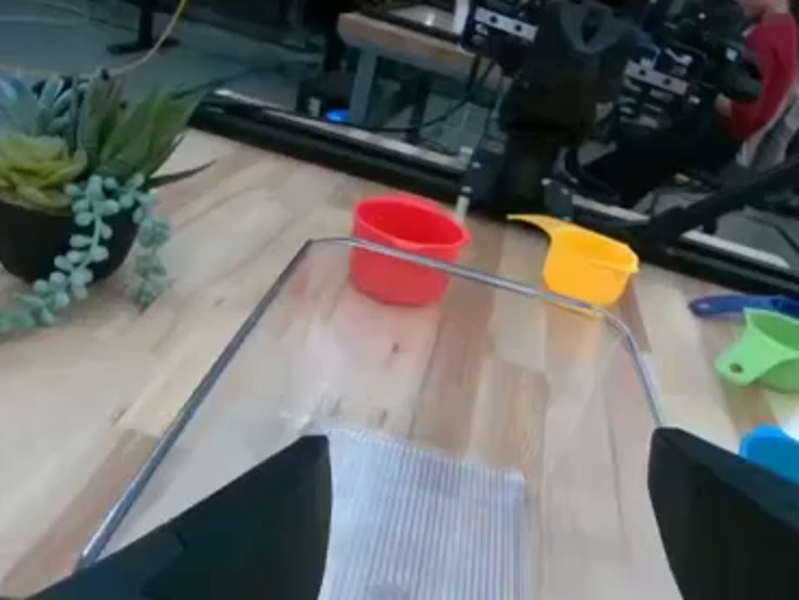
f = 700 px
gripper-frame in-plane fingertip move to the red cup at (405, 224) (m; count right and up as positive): -0.026, -0.045
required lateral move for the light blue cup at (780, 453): right
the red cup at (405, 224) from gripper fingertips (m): 0.447
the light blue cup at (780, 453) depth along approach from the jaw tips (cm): 26.9
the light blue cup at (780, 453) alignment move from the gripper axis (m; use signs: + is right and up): 0.199, -0.148
